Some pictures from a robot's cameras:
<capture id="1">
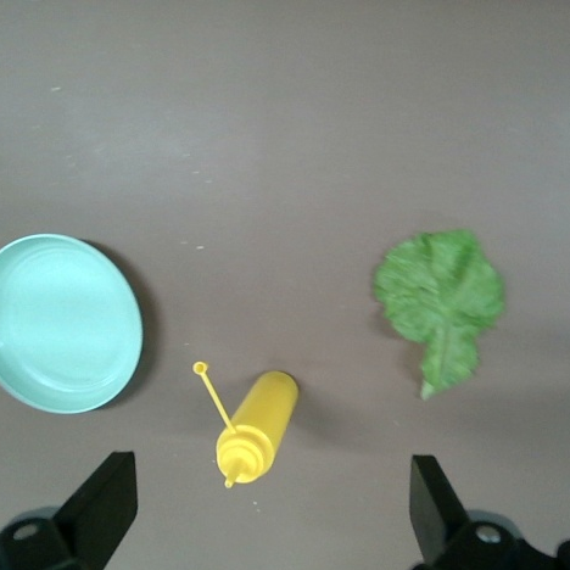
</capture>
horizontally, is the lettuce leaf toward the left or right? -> Right.
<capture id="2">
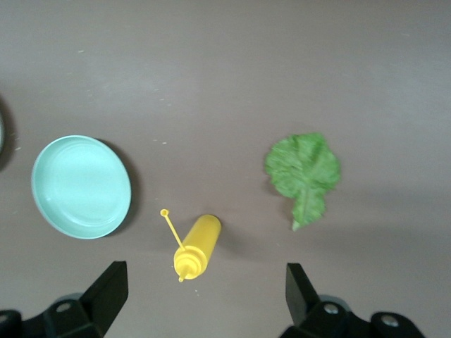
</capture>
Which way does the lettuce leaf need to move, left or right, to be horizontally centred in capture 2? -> Left.
